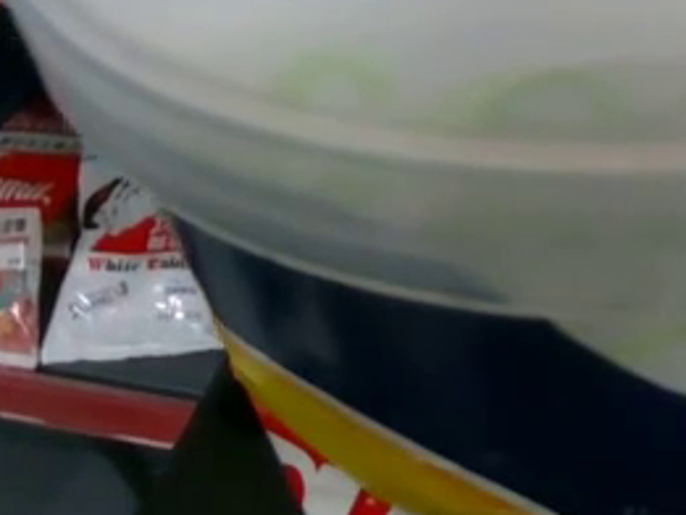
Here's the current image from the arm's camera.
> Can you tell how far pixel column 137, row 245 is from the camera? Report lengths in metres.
~0.666 m.
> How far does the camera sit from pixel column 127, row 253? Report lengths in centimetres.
~66.5 cm.
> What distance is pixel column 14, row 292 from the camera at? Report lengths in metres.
~0.679 m.
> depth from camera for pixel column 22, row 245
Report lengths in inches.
~26.9 in.
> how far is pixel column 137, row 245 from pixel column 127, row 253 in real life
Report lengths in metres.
~0.009 m.
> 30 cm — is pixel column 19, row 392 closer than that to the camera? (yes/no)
No.
